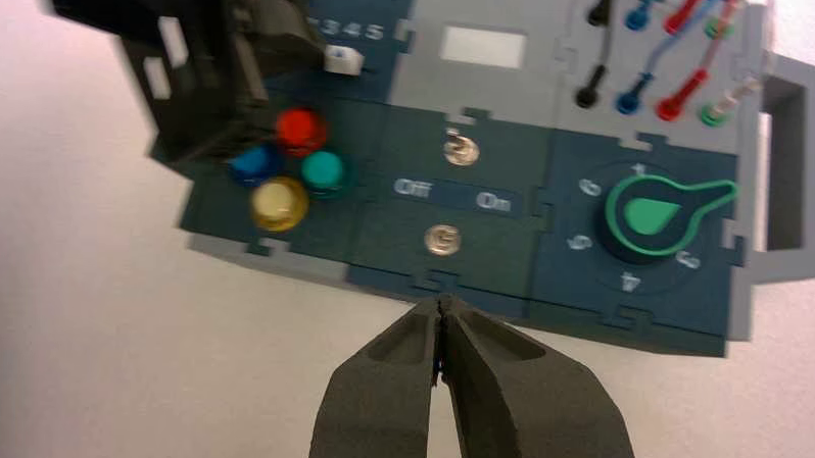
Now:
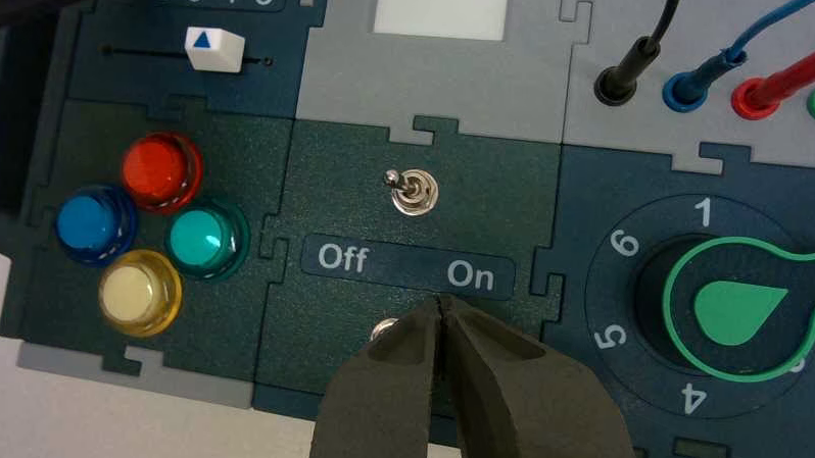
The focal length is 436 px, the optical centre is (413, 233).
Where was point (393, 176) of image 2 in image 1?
[448, 142]
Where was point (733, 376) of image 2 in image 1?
[649, 251]
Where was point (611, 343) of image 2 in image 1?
[580, 246]
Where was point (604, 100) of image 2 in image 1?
[579, 105]
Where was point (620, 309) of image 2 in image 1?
[587, 227]
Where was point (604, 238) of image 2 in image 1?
[578, 184]
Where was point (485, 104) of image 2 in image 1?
[508, 104]
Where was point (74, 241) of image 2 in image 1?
[242, 166]
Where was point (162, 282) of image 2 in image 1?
[295, 195]
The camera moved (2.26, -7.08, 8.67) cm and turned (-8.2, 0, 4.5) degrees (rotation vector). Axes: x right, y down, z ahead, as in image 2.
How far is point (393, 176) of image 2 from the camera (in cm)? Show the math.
Match in image 1: (448, 142)
Lens distortion: small
With the camera's turn undone = (448, 142) rotated by (8.2, 0, -4.5) degrees = (439, 72)
Parallax in y = 72 − 176 = -104 px
Pixels from centre = 72 − 233 = -161 px
Depth = (focal length × move down − pixels from centre × move ahead) ÷ parallax = (436 × (-7.08) − (-161) × 8.67) ÷ (-104) = (-3086.88 − (-1395.87)) ÷ (-104) = -1691.01 ÷ (-104) = 16.3 cm
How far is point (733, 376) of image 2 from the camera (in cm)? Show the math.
Match in image 1: (649, 251)
Lens distortion: small
With the camera's turn undone = (649, 251) rotated by (8.2, 0, -4.5) degrees = (649, 170)
Parallax in y = 170 − 376 = -206 px
Pixels from centre = 170 − 233 = -63 px
Depth = (focal length × move down − pixels from centre × move ahead) ÷ parallax = (436 × (-7.08) − (-63) × 8.67) ÷ (-206) = (-3086.88 − (-546.21)) ÷ (-206) = -2540.67 ÷ (-206) = 12.3 cm
